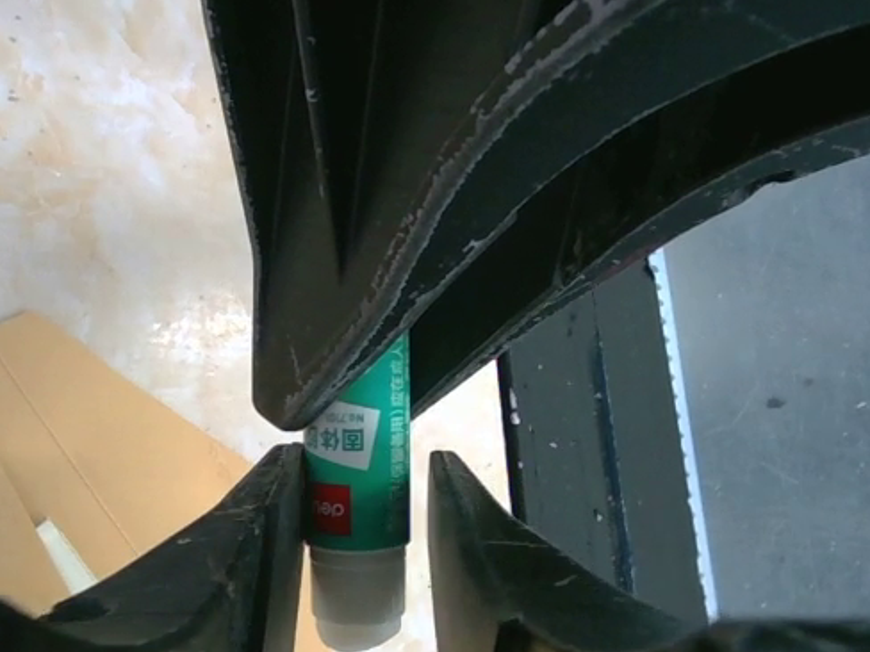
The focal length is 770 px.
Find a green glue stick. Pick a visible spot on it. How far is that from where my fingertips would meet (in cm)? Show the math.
Where the fingertips would meet: at (362, 467), depth ≈ 14.9 cm
Green glue stick: at (357, 442), depth ≈ 13.1 cm
Ahead = object depth - fingertip depth = 13.1 - 14.9 = -1.8 cm
Right of the fingertips ≈ -0.1 cm
Down from the fingertips ≈ -0.6 cm
Straight-line distance = √(ahead² + right² + down²) = √((-1.8)² + (-0.1)² + (-0.6)²) = 1.9 cm
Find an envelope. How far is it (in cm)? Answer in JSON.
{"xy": [6, 446], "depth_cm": 26.0}
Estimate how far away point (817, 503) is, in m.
0.478
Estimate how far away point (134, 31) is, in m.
0.318
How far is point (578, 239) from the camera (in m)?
0.112
